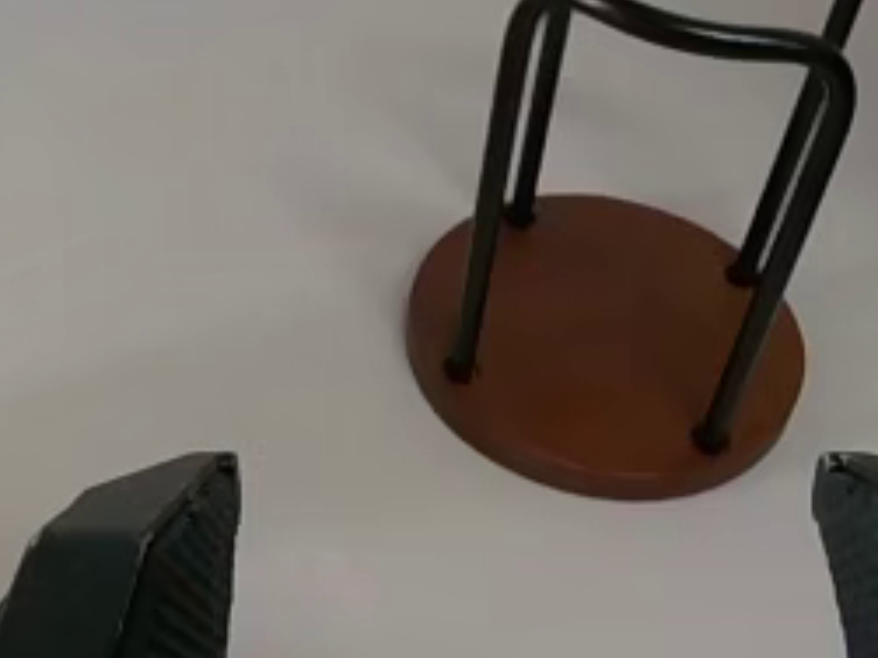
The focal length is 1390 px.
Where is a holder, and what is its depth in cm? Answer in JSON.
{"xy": [568, 383], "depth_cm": 35.2}
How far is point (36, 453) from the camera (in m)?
0.338
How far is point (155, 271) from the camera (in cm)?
38.1
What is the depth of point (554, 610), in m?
0.319
